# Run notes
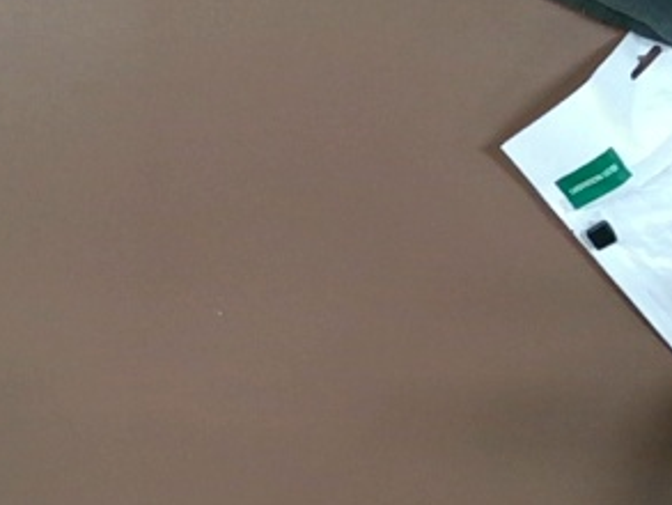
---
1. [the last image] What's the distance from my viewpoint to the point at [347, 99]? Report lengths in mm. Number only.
557
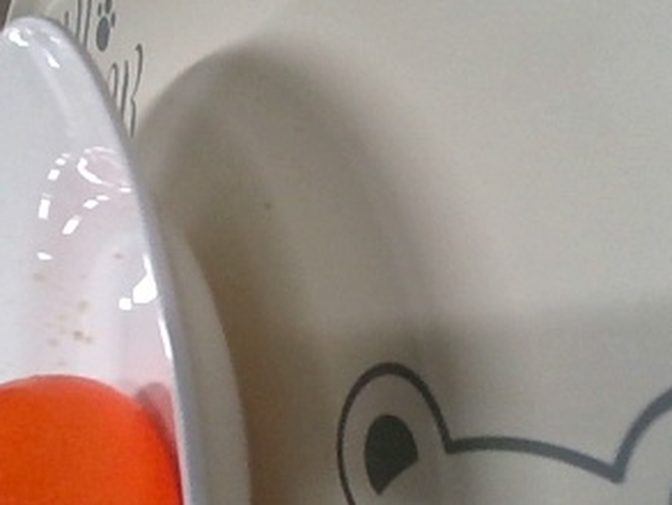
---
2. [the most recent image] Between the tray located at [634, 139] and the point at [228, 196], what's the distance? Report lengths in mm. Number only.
125
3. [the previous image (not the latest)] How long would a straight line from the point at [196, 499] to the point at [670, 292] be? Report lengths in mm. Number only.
345
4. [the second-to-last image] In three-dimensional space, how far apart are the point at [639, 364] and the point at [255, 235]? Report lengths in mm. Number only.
267
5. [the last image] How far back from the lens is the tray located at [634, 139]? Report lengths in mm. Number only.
129
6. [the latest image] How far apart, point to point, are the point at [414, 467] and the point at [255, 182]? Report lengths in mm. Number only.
87
